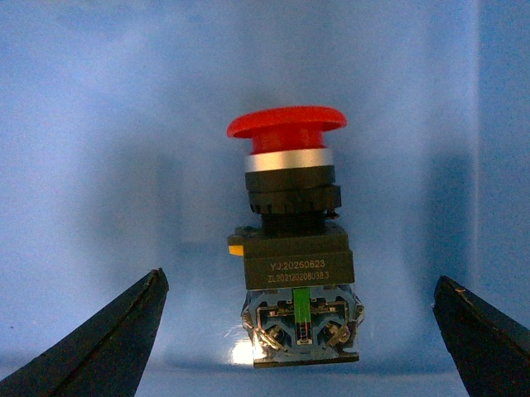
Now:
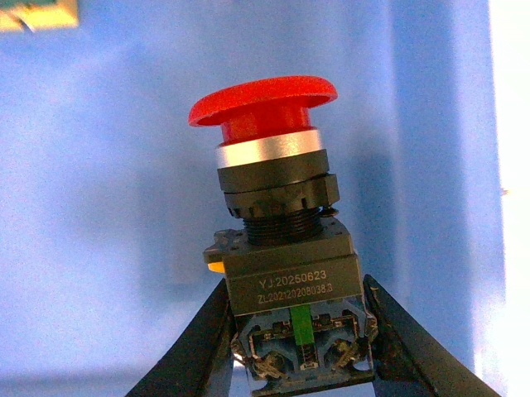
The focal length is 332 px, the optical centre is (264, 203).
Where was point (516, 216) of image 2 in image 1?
out of view
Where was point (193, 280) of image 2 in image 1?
hidden
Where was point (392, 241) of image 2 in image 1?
[468, 239]
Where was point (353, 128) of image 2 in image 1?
[433, 128]
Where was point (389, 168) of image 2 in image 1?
[467, 168]
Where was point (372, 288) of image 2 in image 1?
on the gripper
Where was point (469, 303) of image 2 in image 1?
out of view
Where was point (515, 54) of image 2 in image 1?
out of view
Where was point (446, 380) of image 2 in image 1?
on the gripper
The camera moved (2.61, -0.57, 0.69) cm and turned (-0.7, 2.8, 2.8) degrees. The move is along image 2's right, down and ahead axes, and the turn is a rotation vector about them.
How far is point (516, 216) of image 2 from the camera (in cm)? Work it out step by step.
In image 1: out of view, so can't triangulate
Estimated depth ≈ 12.9 cm
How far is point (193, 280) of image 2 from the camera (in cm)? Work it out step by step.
In image 1: hidden, so can't triangulate
Estimated depth ≈ 13.1 cm
